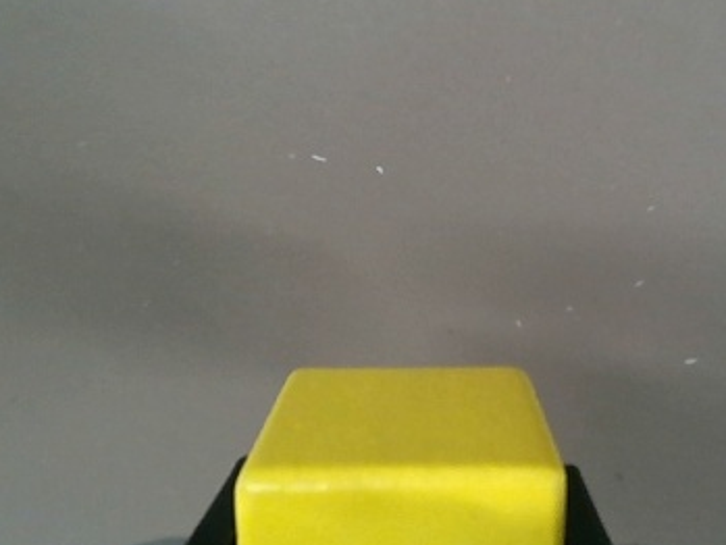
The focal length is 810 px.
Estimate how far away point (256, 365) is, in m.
0.297
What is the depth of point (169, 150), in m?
0.281
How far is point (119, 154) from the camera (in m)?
0.282
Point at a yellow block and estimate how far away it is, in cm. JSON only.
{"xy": [402, 491], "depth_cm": 12.5}
